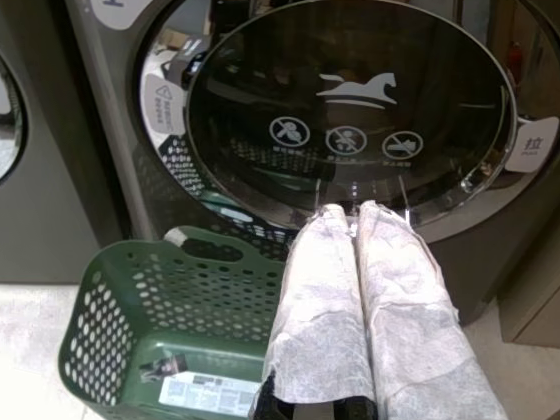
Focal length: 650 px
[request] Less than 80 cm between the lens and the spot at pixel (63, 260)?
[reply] No
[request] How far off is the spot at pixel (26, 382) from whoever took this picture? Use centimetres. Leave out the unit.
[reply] 119.1
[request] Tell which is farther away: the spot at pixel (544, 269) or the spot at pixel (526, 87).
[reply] spot at pixel (544, 269)
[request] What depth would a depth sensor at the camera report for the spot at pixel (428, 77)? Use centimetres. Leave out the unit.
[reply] 74.0
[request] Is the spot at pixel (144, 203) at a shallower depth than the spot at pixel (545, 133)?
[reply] No
